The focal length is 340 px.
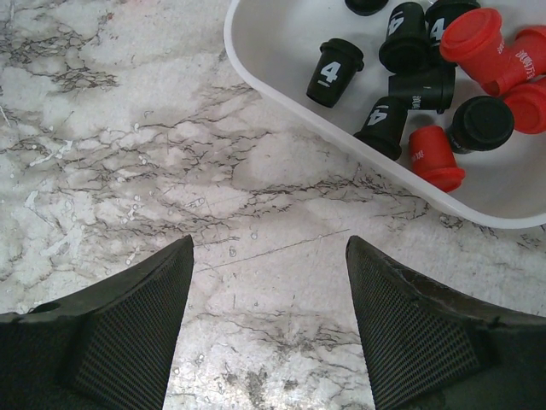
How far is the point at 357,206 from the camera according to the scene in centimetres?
26.3

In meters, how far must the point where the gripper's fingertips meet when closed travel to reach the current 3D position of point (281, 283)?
0.125

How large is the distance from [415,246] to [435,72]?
12.7 cm

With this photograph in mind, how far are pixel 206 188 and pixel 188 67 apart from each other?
0.362ft

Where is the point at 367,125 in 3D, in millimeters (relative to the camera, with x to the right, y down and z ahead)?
(67, -59, 241)

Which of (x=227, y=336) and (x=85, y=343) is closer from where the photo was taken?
(x=85, y=343)

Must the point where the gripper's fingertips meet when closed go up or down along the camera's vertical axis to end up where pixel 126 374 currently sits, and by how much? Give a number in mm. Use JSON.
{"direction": "down", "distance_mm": 23}

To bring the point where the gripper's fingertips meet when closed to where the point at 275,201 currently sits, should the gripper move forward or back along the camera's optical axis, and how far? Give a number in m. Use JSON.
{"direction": "forward", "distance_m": 0.124}

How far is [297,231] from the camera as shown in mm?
268

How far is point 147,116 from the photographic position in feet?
0.976

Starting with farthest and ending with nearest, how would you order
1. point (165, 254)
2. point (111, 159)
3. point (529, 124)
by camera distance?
1. point (111, 159)
2. point (529, 124)
3. point (165, 254)

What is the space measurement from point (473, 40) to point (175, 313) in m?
0.231

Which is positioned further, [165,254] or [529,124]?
[529,124]

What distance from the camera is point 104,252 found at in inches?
11.42

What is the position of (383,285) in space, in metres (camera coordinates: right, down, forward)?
(0.032, 0.023, 0.100)

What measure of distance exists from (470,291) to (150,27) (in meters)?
0.351

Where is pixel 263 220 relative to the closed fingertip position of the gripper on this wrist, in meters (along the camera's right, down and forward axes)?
(-0.004, -0.007, 0.124)

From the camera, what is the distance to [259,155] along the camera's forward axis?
0.279 metres

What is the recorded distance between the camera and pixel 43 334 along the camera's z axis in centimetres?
5.2

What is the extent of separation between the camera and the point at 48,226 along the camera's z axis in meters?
0.300

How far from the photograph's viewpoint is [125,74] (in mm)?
305

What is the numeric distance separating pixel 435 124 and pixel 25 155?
0.363 metres

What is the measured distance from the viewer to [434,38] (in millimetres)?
240

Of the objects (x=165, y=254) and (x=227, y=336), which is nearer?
(x=165, y=254)

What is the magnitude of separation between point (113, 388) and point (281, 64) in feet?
0.861

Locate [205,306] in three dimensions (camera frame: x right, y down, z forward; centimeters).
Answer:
(-5.7, 8.1, 27.3)

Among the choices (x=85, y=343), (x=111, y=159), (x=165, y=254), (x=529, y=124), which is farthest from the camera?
(x=111, y=159)
